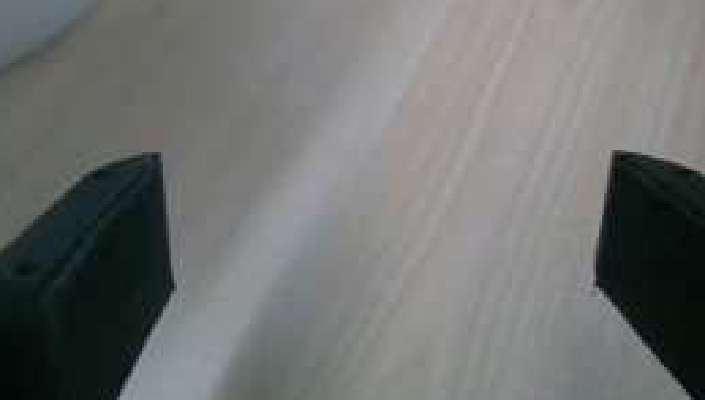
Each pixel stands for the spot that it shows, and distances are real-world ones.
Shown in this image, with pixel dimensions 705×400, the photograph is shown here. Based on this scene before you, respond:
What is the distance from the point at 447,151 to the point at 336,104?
0.124 ft

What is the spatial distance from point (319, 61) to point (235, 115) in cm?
3.4

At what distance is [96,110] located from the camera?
0.17 metres

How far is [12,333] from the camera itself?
64mm

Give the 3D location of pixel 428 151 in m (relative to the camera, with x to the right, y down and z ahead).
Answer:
(0.023, -0.015, 0.184)

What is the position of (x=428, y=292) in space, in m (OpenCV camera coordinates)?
(0.021, 0.025, 0.166)

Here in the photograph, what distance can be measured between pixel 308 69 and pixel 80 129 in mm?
72

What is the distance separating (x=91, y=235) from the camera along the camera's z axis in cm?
7.3

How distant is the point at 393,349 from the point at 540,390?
4.0cm

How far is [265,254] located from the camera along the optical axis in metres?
0.16

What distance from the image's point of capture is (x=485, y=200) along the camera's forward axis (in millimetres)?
180

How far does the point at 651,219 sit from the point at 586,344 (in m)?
0.09

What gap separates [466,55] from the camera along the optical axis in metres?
0.20

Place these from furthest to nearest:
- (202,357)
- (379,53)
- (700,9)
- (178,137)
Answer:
1. (700,9)
2. (379,53)
3. (178,137)
4. (202,357)

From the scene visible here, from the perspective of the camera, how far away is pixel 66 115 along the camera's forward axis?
170 millimetres

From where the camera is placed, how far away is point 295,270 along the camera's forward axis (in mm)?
163

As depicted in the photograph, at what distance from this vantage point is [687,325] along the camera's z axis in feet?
0.27

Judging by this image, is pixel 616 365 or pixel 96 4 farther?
pixel 96 4

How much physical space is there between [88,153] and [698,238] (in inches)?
5.95

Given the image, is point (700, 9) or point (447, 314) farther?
point (700, 9)

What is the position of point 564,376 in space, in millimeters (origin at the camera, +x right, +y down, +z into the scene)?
(56, 46, 162)

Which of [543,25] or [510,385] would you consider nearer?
[510,385]

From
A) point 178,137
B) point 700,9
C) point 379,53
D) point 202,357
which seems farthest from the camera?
point 700,9
